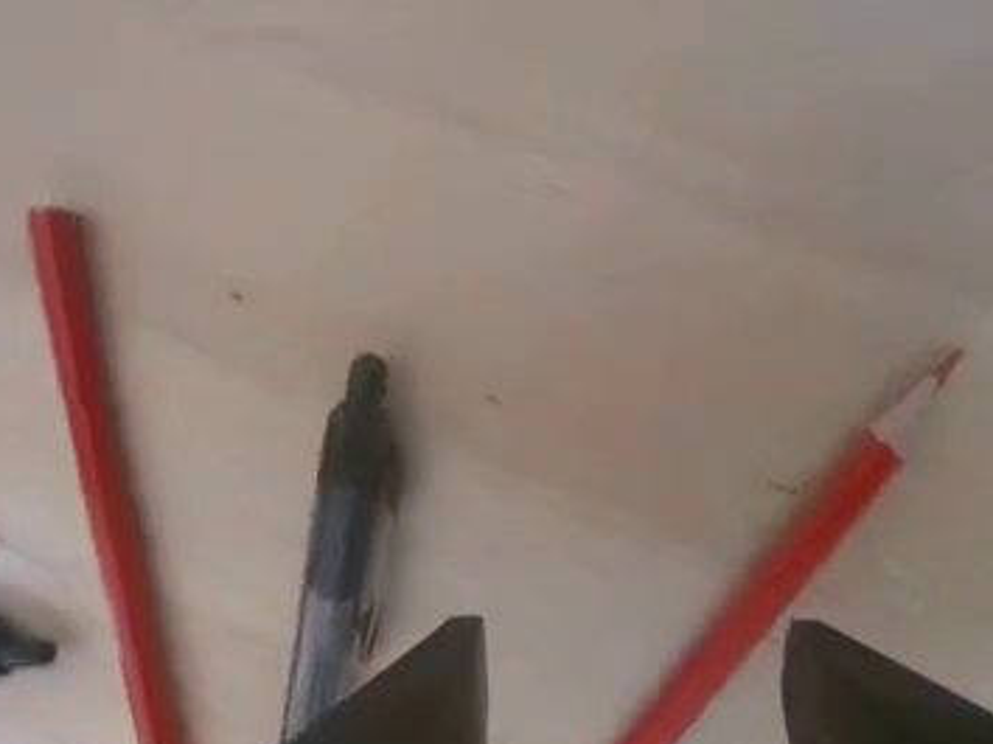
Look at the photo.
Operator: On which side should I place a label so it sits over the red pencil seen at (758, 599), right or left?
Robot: right
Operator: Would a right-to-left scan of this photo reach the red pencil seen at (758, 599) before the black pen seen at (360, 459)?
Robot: yes
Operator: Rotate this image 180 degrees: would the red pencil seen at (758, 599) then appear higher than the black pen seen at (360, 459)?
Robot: yes
